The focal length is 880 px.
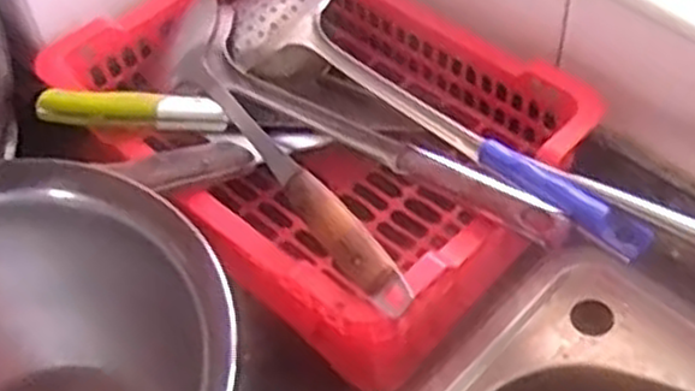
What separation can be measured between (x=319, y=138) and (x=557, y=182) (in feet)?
0.62

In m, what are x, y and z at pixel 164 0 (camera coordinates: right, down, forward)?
(-0.148, -0.158, 0.738)

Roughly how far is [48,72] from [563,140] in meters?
0.38

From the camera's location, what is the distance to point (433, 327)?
61.7 cm

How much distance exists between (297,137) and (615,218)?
0.24 metres

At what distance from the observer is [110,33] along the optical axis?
710 mm

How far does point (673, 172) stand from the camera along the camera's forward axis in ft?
2.06

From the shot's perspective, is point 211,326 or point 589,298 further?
point 589,298

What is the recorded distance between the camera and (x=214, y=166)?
0.59 meters

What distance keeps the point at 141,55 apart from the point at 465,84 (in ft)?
0.88

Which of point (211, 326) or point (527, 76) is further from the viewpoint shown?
point (527, 76)

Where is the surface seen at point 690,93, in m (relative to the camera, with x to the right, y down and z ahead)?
(0.234, -0.070, 0.588)

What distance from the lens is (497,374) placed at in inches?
23.82

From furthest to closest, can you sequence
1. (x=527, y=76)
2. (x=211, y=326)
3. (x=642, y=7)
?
1. (x=527, y=76)
2. (x=642, y=7)
3. (x=211, y=326)

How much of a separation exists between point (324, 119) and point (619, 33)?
0.22 m

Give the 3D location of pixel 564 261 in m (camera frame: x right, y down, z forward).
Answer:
(0.161, 0.049, 0.643)

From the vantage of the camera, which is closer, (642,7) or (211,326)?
(211,326)

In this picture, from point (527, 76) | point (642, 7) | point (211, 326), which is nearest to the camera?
point (211, 326)

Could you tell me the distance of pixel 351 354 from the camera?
56.2 cm

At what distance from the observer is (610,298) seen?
63.6 centimetres

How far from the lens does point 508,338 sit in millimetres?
616

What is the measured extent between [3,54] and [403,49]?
310 millimetres

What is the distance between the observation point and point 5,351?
2.031 feet
